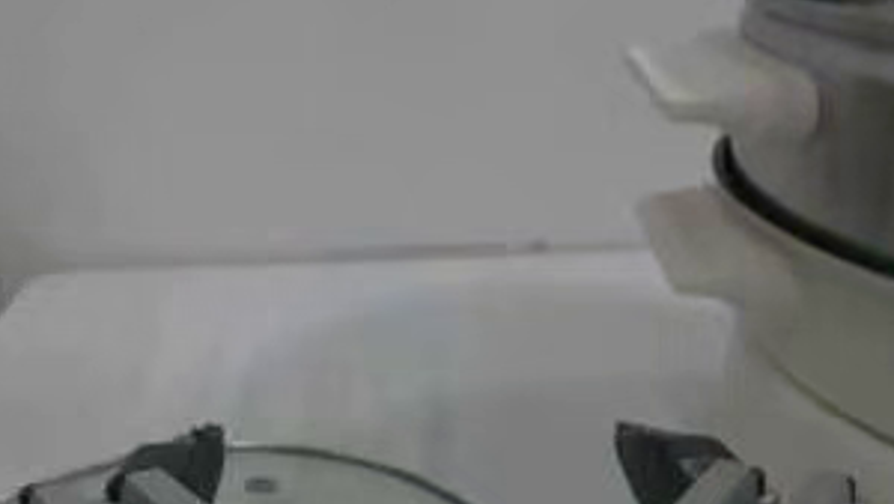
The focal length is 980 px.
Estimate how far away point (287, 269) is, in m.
0.671
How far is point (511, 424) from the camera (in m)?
0.482
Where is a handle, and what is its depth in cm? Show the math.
Pixel: (716, 82)
Endpoints: (642, 84), (815, 84)
Size in pixels = 815 − 642 = 173 px
Real size ≈ 5.2 cm
Distance = focal length × real size / size in pixels = 980 × 5.2 / 173 = 29.5 cm
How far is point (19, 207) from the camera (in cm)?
68.5
